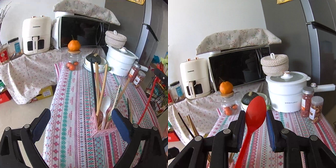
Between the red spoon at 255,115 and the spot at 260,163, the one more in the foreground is the red spoon at 255,115.
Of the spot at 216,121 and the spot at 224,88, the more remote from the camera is the spot at 216,121.
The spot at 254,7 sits 87.0 cm from the camera.
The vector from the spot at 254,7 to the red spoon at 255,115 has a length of 121.9 cm.
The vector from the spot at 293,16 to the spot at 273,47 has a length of 36.1 cm.
